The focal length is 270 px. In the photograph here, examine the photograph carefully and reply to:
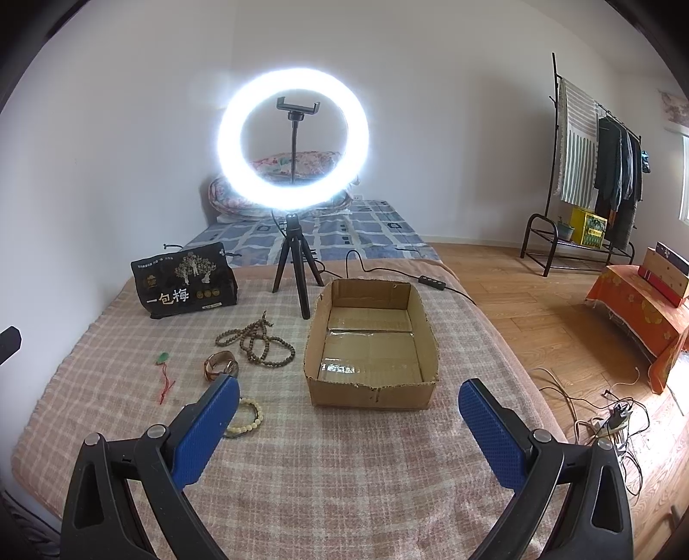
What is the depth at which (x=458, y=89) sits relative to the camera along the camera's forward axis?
4.211ft

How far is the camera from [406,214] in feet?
5.931

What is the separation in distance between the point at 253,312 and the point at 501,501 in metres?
0.550

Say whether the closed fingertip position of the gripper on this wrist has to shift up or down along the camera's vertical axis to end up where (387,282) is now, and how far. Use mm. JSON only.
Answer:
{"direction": "up", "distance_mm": 70}

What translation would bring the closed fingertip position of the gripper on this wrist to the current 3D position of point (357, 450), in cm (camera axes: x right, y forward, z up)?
(1.1, 15.6, -14.7)

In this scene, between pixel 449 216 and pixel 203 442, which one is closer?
pixel 203 442

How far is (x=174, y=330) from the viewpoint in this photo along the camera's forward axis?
0.474 m

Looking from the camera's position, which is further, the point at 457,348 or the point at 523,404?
the point at 457,348

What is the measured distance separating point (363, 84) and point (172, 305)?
1682 mm

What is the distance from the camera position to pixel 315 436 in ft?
0.991

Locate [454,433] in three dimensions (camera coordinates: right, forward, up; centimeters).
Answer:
(14.2, 29.9, -17.7)

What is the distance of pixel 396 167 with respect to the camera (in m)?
1.624

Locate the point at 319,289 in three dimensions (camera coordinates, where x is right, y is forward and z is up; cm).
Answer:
(-6.5, 63.0, 2.3)

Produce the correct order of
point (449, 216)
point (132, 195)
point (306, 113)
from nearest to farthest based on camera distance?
1. point (306, 113)
2. point (132, 195)
3. point (449, 216)

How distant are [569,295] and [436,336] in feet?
4.868

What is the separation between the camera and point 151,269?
1.527ft

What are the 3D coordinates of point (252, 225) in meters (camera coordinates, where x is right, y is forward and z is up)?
(-0.454, 1.178, 0.351)

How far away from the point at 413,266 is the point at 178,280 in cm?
60.9

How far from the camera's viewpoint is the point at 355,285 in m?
0.527

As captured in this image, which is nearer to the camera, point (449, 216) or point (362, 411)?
point (362, 411)

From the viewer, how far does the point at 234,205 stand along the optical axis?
1.182 meters

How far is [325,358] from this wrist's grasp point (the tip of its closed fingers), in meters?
0.296

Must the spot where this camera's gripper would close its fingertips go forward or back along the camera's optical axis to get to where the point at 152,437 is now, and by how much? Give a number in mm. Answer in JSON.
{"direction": "back", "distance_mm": 73}

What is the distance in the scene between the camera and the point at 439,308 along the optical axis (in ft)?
1.797

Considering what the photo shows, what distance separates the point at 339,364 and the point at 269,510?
0.244m

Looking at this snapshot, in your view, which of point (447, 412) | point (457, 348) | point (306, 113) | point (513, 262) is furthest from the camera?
point (513, 262)

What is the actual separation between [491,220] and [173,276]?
83.00 inches
